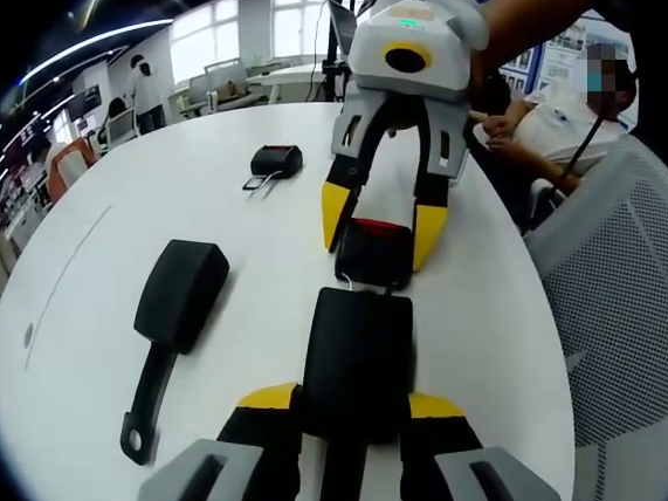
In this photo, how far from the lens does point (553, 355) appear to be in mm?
116

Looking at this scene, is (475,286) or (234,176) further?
(234,176)

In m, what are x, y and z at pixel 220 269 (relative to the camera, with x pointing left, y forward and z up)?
(0.077, 0.156, -0.012)

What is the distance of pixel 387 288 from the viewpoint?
0.156 m

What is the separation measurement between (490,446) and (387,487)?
0.062m

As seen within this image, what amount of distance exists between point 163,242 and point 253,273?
0.108 metres

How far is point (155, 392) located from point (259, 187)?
0.668 ft

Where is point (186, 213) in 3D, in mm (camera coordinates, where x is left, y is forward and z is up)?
(151, 221, 41)

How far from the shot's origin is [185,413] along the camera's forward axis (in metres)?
0.097

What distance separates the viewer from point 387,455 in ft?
0.287

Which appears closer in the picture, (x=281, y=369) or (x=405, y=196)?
(x=281, y=369)

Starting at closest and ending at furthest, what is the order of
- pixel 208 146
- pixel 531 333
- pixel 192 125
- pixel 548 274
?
pixel 531 333, pixel 548 274, pixel 208 146, pixel 192 125

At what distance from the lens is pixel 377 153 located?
0.313 metres

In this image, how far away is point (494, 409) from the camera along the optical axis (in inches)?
3.87

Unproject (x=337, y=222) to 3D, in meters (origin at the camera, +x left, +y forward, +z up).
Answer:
(-0.002, 0.175, 0.019)

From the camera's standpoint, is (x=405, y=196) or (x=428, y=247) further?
(x=405, y=196)

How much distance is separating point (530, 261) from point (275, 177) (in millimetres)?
273

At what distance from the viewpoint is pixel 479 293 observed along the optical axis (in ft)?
0.516

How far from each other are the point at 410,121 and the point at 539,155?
0.789m

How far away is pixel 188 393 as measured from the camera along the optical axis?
106 millimetres

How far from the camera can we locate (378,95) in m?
0.155

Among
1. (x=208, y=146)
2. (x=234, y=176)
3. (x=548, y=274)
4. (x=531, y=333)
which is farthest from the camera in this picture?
(x=208, y=146)

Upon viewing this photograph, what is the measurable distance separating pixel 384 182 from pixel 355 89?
0.116 meters
